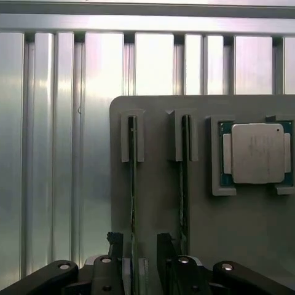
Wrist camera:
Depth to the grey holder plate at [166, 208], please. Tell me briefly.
About 0.184 m from the camera.
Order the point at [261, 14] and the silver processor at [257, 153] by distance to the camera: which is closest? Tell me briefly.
The silver processor at [257, 153], it seems.
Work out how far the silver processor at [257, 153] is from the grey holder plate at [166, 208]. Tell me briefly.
About 0.076 m, straight-line.
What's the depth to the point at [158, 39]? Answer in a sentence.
I'd say 0.195 m.
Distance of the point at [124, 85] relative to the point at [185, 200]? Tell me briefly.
roughly 0.099 m
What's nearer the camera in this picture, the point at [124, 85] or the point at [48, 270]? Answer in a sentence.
It's the point at [48, 270].
